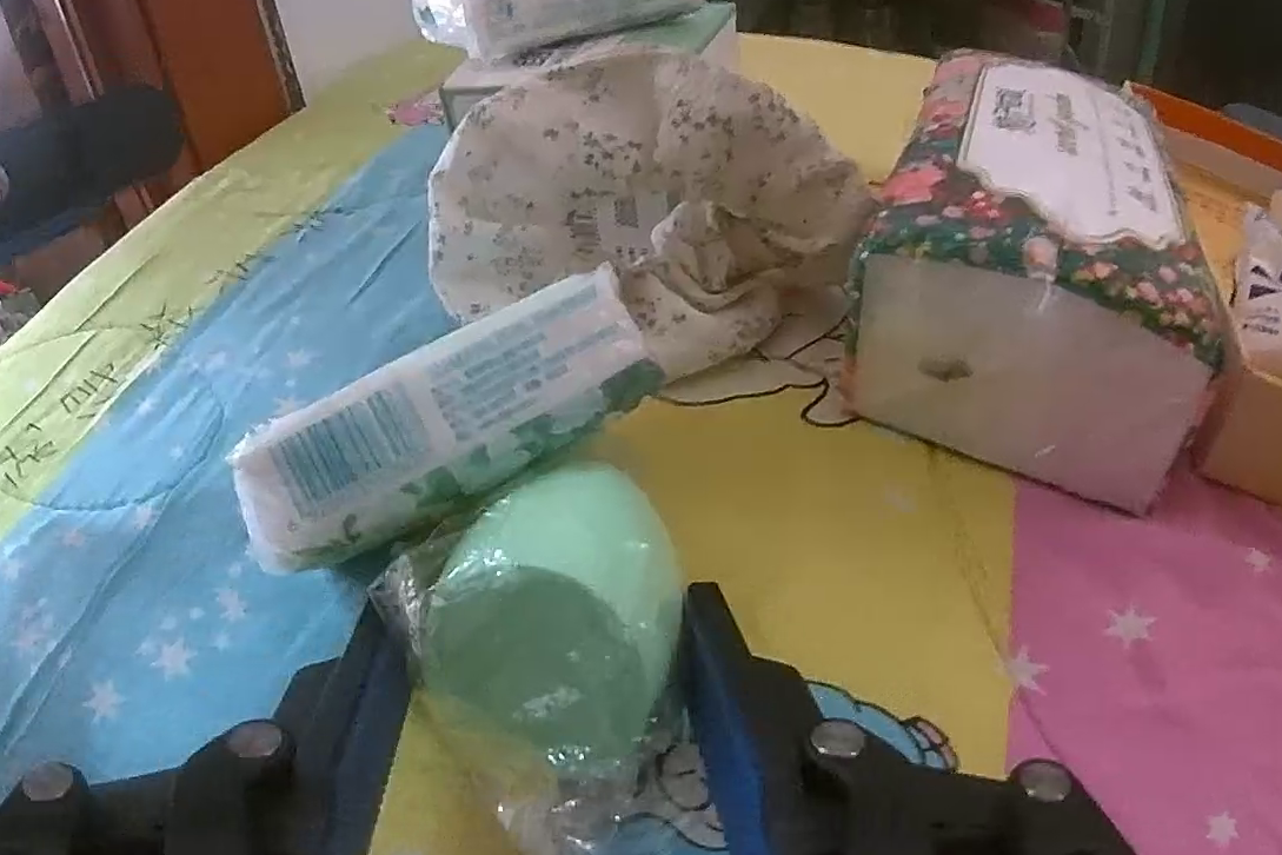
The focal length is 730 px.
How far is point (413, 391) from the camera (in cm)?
12.1
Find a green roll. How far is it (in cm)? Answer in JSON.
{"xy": [559, 624], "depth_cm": 10.0}
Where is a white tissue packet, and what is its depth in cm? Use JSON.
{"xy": [442, 412], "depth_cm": 12.2}
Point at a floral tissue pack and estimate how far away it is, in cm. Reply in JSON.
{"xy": [1042, 283], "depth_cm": 11.3}
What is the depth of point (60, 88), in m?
0.407
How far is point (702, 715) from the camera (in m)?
0.098
